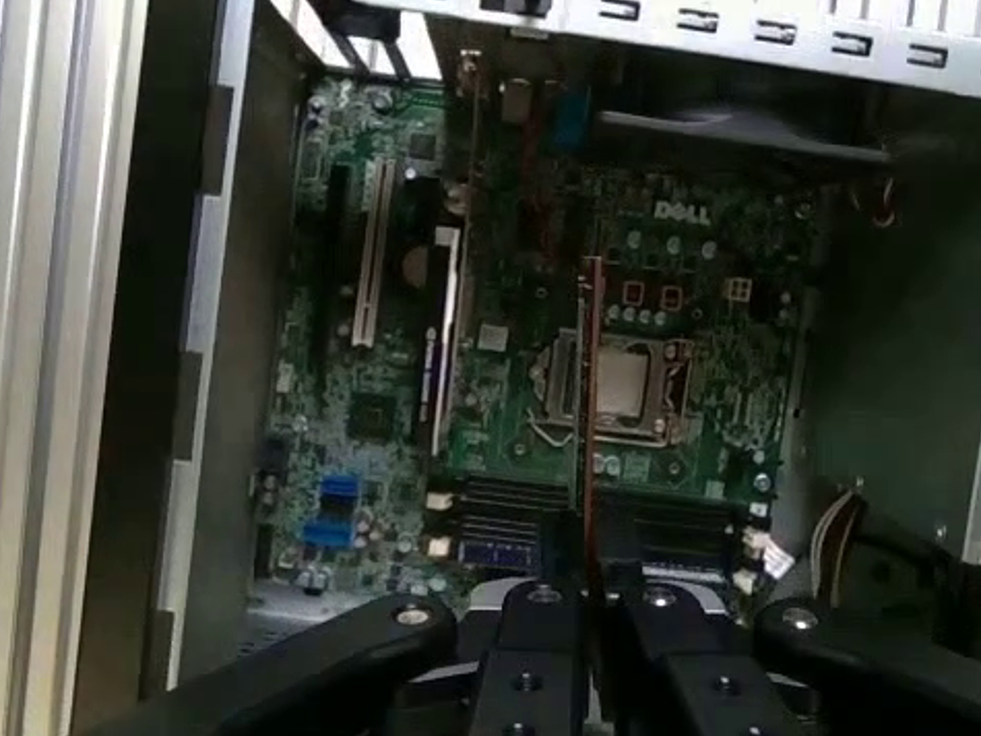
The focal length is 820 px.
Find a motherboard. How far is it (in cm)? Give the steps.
Pixel: (409, 195)
Opposite edges: (282, 331), (793, 392)
Span in the image = √((793 − 282)² + (392 − 331)²) = 515 px
Physical span ≈ 24.7 cm
Distance = focal length × physical span / span in the image = 820 × 24.7 / 515 = 39.3 cm
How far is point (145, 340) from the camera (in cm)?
23.0
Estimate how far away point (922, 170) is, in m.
0.308
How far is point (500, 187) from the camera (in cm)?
38.7
